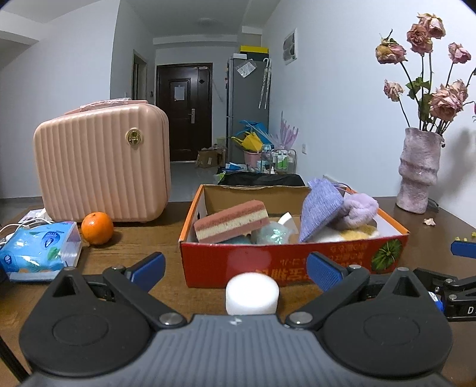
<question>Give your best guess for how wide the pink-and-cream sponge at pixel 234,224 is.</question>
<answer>approximately 3.8 centimetres</answer>
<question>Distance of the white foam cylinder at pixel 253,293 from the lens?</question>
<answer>approximately 22.0 centimetres</answer>
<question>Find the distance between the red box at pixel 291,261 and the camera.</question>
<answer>approximately 25.3 centimetres</answer>
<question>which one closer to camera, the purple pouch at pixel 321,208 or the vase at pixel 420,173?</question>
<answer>the purple pouch</answer>
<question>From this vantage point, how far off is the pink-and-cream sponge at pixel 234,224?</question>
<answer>approximately 28.8 centimetres</answer>
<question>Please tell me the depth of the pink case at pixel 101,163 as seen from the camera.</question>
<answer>approximately 35.5 centimetres</answer>
